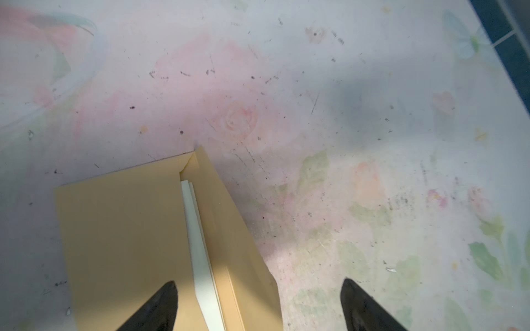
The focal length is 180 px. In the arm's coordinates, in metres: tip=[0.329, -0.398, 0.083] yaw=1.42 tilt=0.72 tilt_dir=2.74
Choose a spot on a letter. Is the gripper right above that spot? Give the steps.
Letter: pixel (198, 243)
Going straight down, the gripper lands at: (238, 262)
Error right in the picture ≈ -0.036 m
Error up in the picture ≈ 0.016 m
Picture right, in the arm's axes = (cos(yaw), sin(yaw)) = (cos(1.42), sin(1.42)) = (0.150, 0.989)
Picture up, in the arm's axes = (-sin(yaw), cos(yaw)) = (-0.989, 0.150)
Move = error right × picture right + error up × picture up = -0.036 × (0.150, 0.989) + 0.016 × (-0.989, 0.150) = (-0.021, -0.033) m
Target = tip + move = (0.329, -0.398) + (-0.021, -0.033) = (0.308, -0.431) m
Length of the move = √((-0.021)² + (-0.033)²) = 0.039 m
Lined up (within 0.02 m)? 0.039 ≥ 0.02, so no
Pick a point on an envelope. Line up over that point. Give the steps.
Envelope: pixel (123, 229)
Going straight down, the gripper lands at: (238, 262)
Error right in the picture ≈ -0.095 m
Error up in the picture ≈ 0.027 m
Picture right, in the arm's axes = (cos(yaw), sin(yaw)) = (cos(1.42), sin(1.42)) = (0.150, 0.989)
Picture up, in the arm's axes = (-sin(yaw), cos(yaw)) = (-0.989, 0.150)
Move = error right × picture right + error up × picture up = -0.095 × (0.150, 0.989) + 0.027 × (-0.989, 0.150) = (-0.041, -0.090) m
Target = tip + move = (0.329, -0.398) + (-0.041, -0.090) = (0.288, -0.488) m
Length of the move = √((-0.041)² + (-0.090)²) = 0.099 m
Lined up before moving (within 0.02 m)? 0.099 ≥ 0.02, so no
